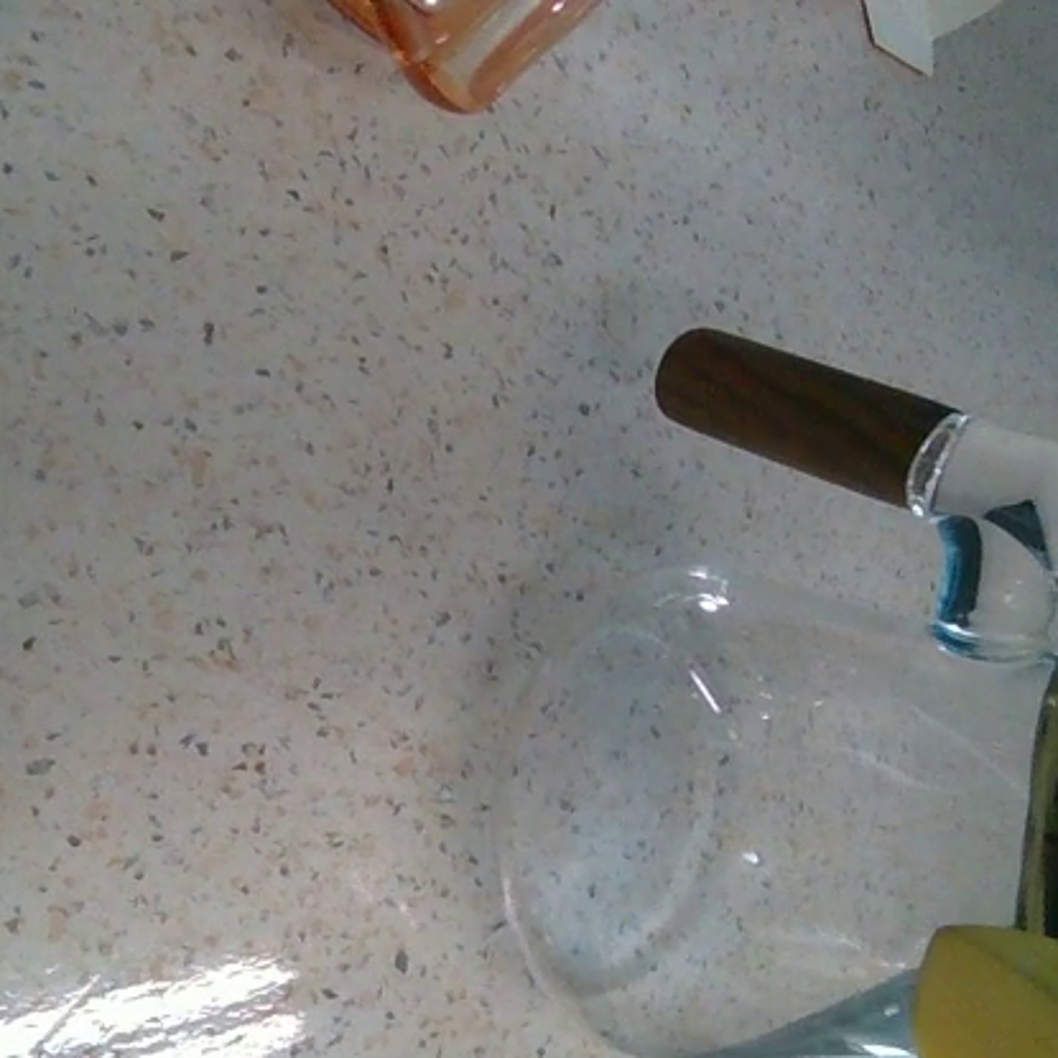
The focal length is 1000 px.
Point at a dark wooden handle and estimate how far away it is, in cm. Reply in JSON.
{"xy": [850, 432], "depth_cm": 18.6}
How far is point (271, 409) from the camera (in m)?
0.190
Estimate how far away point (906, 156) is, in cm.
36.6
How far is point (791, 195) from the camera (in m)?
0.313
